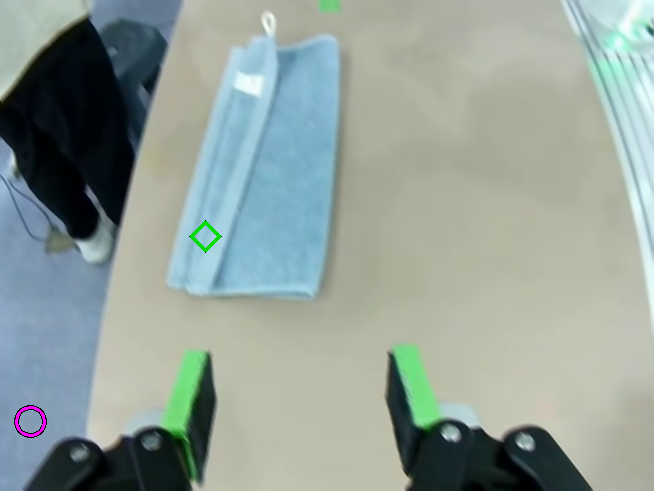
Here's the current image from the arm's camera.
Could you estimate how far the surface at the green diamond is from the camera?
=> roughly 500 mm
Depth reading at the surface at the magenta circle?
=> roughly 1324 mm
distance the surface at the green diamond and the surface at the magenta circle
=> roughly 1345 mm
